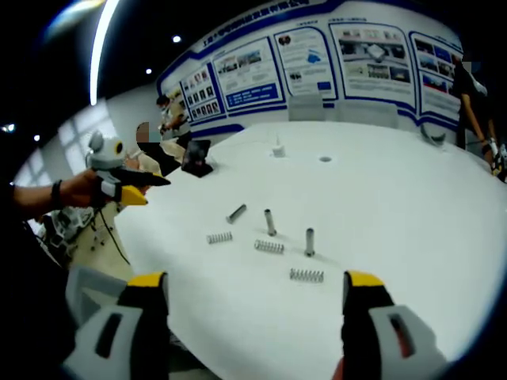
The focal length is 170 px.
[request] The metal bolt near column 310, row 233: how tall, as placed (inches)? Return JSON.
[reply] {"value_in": 2.2}
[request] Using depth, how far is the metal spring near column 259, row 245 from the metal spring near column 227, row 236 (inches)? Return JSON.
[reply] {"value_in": 2.9}
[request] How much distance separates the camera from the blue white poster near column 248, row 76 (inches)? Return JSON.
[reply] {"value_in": 80.9}
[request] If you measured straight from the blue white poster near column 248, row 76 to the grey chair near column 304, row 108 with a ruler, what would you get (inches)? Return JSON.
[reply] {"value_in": 42.6}
